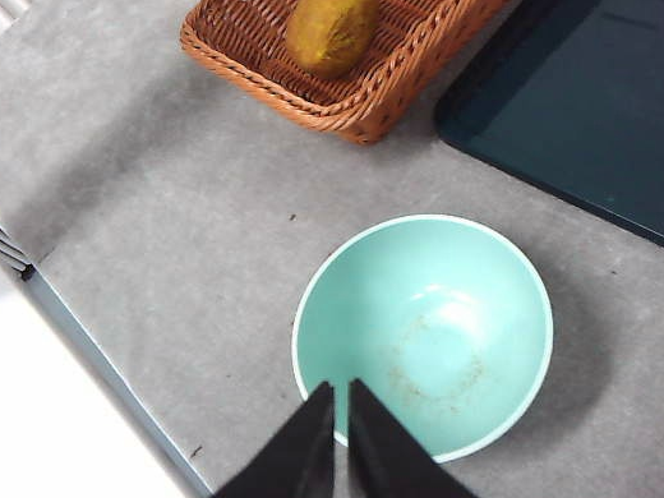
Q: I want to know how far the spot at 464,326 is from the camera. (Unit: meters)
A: 0.306 m
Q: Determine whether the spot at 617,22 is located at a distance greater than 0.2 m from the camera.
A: yes
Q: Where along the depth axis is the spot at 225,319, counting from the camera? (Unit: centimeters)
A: 36.6 cm
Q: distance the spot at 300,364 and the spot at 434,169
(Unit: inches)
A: 6.6 in
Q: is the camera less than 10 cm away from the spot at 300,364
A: no
